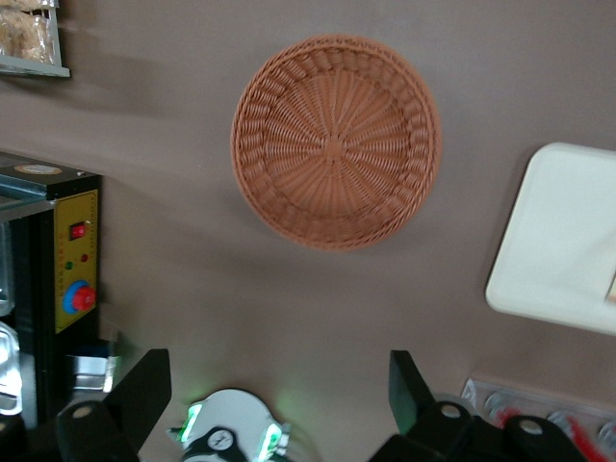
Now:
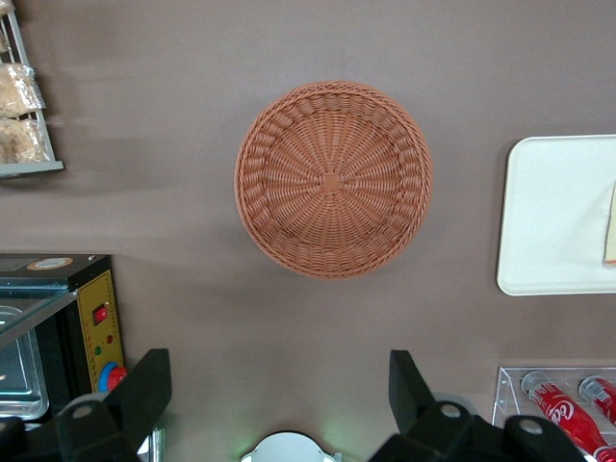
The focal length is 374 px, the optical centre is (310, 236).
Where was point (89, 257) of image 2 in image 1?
[79, 172]
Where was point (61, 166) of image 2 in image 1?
[67, 73]
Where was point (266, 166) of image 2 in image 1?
[270, 117]
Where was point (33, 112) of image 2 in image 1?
[46, 9]
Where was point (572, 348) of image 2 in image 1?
[549, 379]
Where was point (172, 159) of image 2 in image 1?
[178, 90]
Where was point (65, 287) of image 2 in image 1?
[44, 194]
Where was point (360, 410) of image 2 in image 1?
[316, 387]
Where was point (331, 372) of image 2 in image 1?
[295, 343]
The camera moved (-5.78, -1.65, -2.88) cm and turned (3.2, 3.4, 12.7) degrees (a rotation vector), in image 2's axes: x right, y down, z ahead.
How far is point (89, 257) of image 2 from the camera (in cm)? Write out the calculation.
In image 1: (79, 172)
Lens distortion: small
Corrected for the turn = (79, 172) rotated by (-3.2, -3.4, -12.7) degrees = (42, 248)
Parallax in x = 42 - 89 = -47 px
Pixels from centre = 42 - 310 = -268 px
Depth = (focal length × move right - pixels from centre × move ahead) / parallax = (374 × (-5.78) - (-268) × (-2.88)) / (-47) = (-2161.72 - 771.84) / (-47) = -2933.56 / (-47) = 62.4 cm
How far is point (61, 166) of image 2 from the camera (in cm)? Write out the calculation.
In image 1: (67, 73)
Lens distortion: small
Corrected for the turn = (67, 73) rotated by (-3.2, -3.4, -12.7) degrees = (10, 151)
Parallax in x = 10 - 61 = -51 px
Pixels from centre = 10 - 310 = -300 px
Depth = (focal length × move right - pixels from centre × move ahead) / parallax = (374 × (-5.78) - (-300) × (-2.88)) / (-51) = (-2161.72 - 864) / (-51) = -3025.72 / (-51) = 59.3 cm
